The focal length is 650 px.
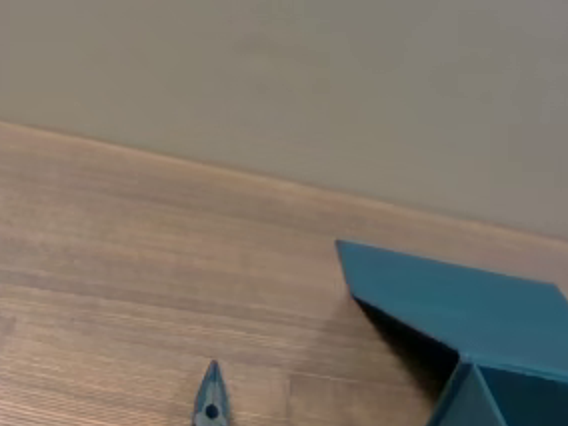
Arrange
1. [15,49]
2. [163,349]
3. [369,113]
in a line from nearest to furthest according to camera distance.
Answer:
[163,349] < [15,49] < [369,113]

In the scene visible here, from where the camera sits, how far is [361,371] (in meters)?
0.41

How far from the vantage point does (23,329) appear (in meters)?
0.35

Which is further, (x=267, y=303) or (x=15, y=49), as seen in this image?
(x=15, y=49)

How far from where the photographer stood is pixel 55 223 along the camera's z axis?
0.46 meters

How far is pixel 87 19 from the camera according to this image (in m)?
0.55

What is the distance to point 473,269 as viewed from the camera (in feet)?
1.90

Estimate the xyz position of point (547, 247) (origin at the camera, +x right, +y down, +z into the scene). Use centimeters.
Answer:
(25.4, 3.4, 66.9)

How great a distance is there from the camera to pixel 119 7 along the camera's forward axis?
1.810 feet

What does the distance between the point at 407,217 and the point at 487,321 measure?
0.17 meters

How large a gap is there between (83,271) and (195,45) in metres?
0.25

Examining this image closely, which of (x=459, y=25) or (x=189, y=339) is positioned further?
(x=459, y=25)

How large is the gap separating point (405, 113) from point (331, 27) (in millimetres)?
109

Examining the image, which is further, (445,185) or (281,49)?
(445,185)

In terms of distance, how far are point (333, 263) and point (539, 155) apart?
25.9 cm

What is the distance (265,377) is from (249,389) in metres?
0.02

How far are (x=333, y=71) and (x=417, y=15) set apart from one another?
0.08 m

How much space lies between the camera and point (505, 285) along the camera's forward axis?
568 mm

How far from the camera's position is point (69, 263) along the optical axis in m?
0.42

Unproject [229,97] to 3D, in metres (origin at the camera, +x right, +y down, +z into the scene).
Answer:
(-0.052, -0.106, 0.599)

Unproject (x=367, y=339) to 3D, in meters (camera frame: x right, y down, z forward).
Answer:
(0.054, 0.084, 0.442)

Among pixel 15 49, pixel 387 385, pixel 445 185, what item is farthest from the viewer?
pixel 445 185

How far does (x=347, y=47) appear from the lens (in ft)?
1.92
